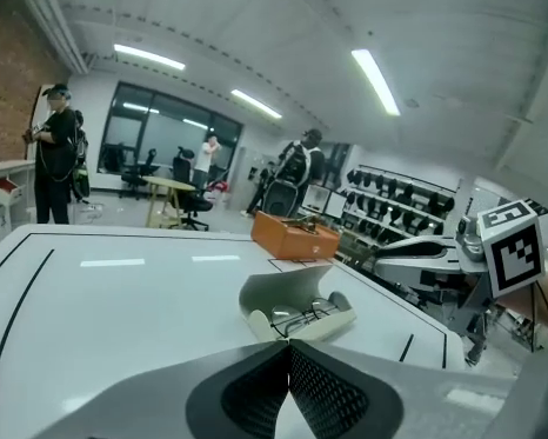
the spot at pixel 192,311 z distance from camera (feet): 0.6
the spot at pixel 428,206 observed depth (feet): 7.5
the spot at pixel 179,346 compared to the spot at pixel 372,106, nearer: spot at pixel 179,346
est. distance the spot at pixel 407,225 to the spot at pixel 179,346 (feet): 10.7
nearest to cam (the spot at pixel 245,144|the spot at pixel 428,124): spot at pixel 428,124
estimated 3D distance, the spot at pixel 428,124 to the spot at pixel 245,144 (feet): 13.9
